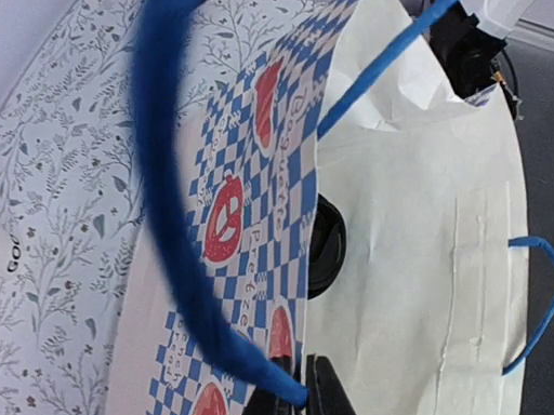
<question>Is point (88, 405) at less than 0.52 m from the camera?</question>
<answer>yep</answer>
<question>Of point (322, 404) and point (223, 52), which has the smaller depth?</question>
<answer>point (322, 404)</answer>
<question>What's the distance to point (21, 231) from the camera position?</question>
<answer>0.454 m</answer>
